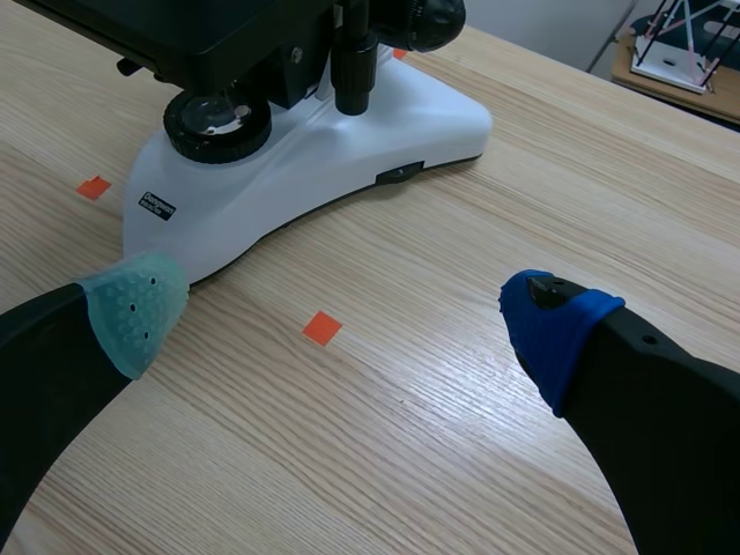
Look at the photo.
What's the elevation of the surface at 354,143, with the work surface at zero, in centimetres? 5.5cm
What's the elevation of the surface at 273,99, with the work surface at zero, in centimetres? 8.2cm
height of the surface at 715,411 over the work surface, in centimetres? 22.0cm
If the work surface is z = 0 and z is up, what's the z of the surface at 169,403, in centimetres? 0.0cm
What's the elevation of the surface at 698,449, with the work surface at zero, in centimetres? 21.3cm
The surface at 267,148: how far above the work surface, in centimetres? 7.5cm
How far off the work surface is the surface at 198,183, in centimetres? 6.6cm
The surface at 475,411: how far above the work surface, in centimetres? 0.0cm
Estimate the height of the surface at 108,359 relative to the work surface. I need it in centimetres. 18.3cm
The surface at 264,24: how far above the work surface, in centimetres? 17.6cm
